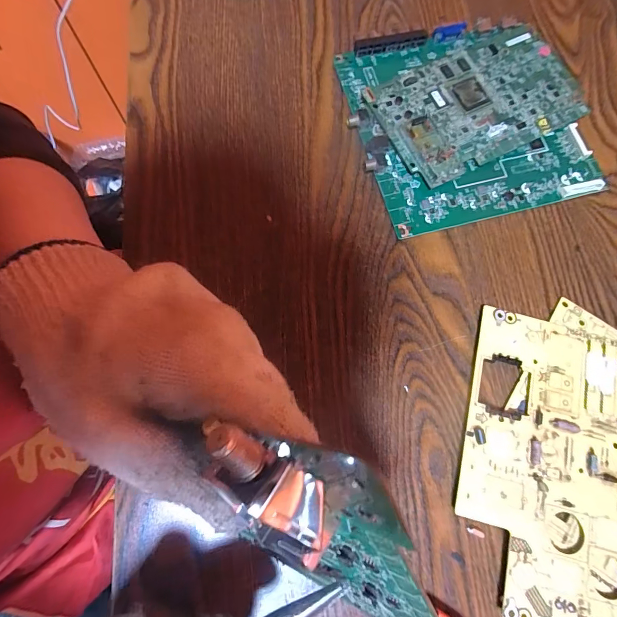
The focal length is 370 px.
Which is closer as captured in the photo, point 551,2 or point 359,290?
point 359,290

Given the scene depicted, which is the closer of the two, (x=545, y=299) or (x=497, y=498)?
(x=497, y=498)

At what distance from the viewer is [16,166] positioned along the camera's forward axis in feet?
0.680

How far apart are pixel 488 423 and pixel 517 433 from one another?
0.020 metres

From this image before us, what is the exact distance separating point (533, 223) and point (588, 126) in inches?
4.18

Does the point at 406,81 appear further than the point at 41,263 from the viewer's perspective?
Yes

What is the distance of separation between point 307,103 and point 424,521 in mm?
334

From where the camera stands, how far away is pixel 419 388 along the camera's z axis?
26.7 cm

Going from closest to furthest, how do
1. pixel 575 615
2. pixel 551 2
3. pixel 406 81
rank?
pixel 575 615 → pixel 406 81 → pixel 551 2

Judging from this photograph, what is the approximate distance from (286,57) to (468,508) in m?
0.380

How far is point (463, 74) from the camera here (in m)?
0.311

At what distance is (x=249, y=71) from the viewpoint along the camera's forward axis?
1.078ft

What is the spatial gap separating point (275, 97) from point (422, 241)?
0.579 ft

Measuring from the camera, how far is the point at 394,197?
0.298 m

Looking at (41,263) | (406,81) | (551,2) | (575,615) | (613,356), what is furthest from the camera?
(551,2)

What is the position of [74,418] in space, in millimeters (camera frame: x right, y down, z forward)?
(-75, 35, 120)

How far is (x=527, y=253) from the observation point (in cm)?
29.5

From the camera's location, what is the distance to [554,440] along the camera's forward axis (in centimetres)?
25.2

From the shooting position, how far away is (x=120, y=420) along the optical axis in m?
0.119

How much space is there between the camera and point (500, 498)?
0.242 m

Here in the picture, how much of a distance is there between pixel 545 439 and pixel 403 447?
95mm

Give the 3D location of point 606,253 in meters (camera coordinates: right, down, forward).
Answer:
(0.237, -0.044, 0.297)

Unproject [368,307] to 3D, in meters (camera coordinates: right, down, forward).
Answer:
(0.045, -0.001, 0.278)
